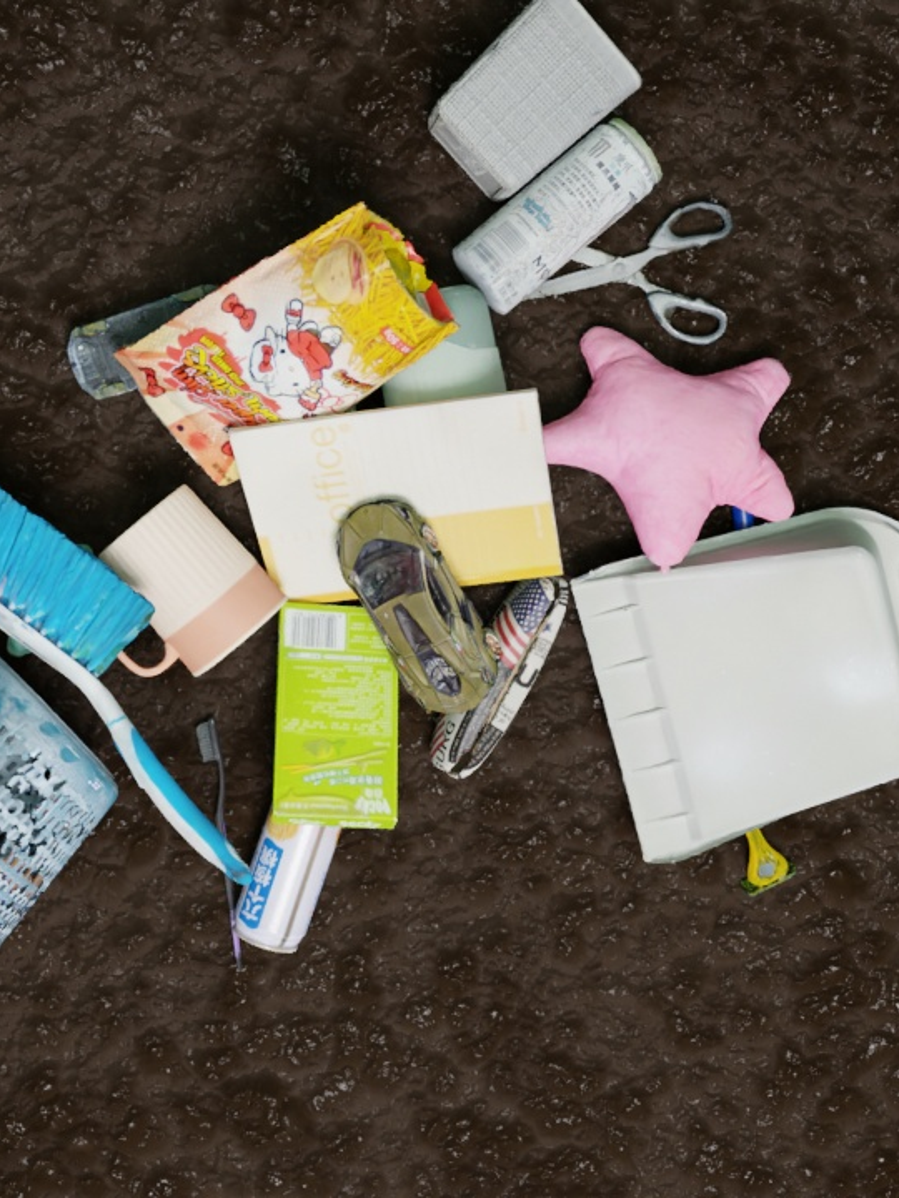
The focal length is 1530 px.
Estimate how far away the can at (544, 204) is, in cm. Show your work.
Opposite edges: (474, 285), (644, 141)
Real span ≈ 15.4 cm
Apparent span = sqrt((644 - 474)^2 + (285 - 141)^2) = 223 px
Depth = focal length * real span / apparent span = 1530 * 15.4 / 223 = 105.7 cm
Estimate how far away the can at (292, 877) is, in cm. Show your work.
Opposite edges: (303, 822), (262, 949)
Real span ≈ 9.5 cm
Apparent span = sqrt((303 - 262)^2 + (949 - 822)^2) = 133 px
Depth = focal length * real span / apparent span = 1530 * 9.5 / 133 = 109.3 cm
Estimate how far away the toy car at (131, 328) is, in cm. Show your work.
Opposite edges: (68, 338), (215, 288)
Real span ≈ 10.7 cm
Apparent span = sqrt((215 - 68)^2 + (338 - 288)^2) = 155 px
Depth = focal length * real span / apparent span = 1530 * 10.7 / 155 = 105.6 cm
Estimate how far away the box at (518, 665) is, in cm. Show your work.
Opposite edges: (552, 577), (448, 775)
Real span ≈ 15.9 cm
Apparent span = sqrt((552 - 448)^2 + (775 - 577)^2) = 224 px
Depth = focal length * real span / apparent span = 1530 * 15.9 / 224 = 108.6 cm
